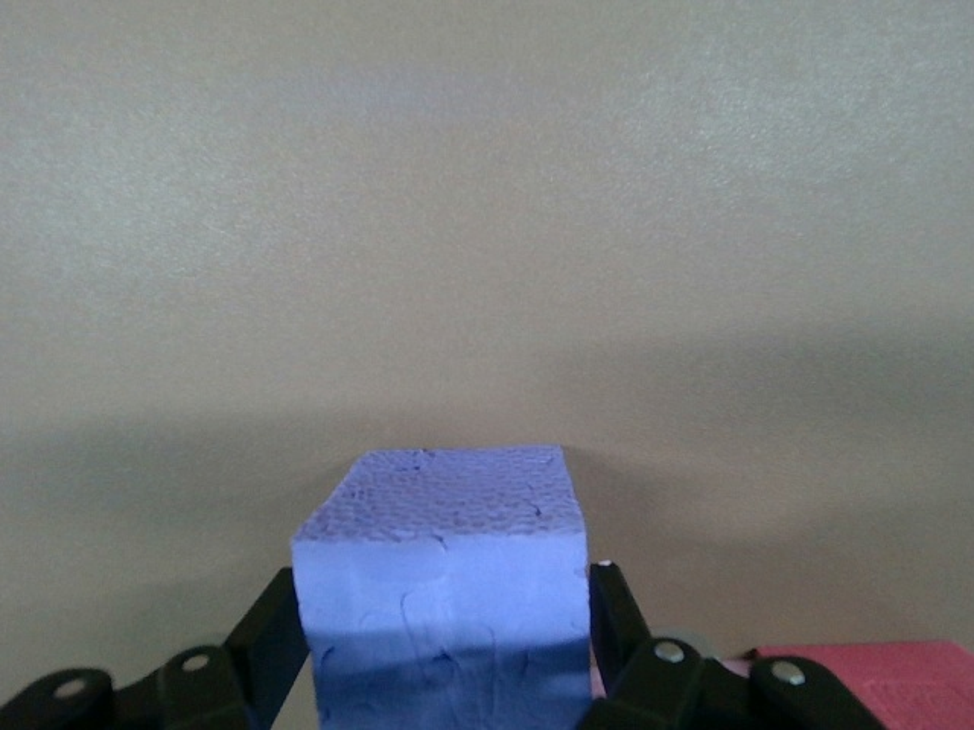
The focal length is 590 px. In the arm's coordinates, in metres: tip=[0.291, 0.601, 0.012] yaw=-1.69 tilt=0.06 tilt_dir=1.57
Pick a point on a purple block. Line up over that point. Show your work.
Purple block: at (442, 561)
Spot straight below the gripper: (451, 581)
Gap right in the picture ≈ 0.003 m
Gap up in the picture ≈ 0.026 m
Picture right, in the arm's axes = (cos(yaw), sin(yaw)) = (cos(-1.69), sin(-1.69)) = (-0.119, -0.993)
Picture up, in the arm's axes = (-sin(yaw), cos(yaw)) = (0.993, -0.119)
Move = gap right × picture right + gap up × picture up = 0.003 × (-0.119, -0.993) + 0.026 × (0.993, -0.119) = (0.025, -0.006) m
New position = tip + move = (0.291, 0.601) + (0.025, -0.006) = (0.316, 0.595) m
Distance to move = √(0.025² + (-0.006)²) = 0.026 m
Lined up before the move (within 0.02 m)? 0.026 ≥ 0.02, so no
